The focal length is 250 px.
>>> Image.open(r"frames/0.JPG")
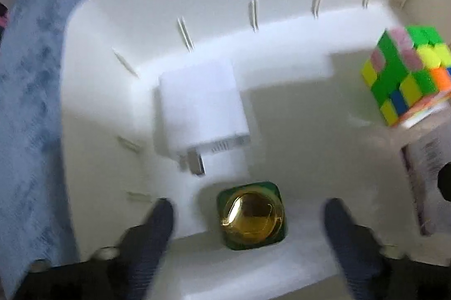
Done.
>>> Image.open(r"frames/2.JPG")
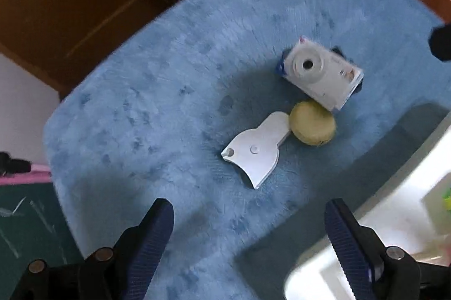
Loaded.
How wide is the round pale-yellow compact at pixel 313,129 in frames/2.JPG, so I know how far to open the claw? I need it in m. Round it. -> 0.05 metres, roughly.
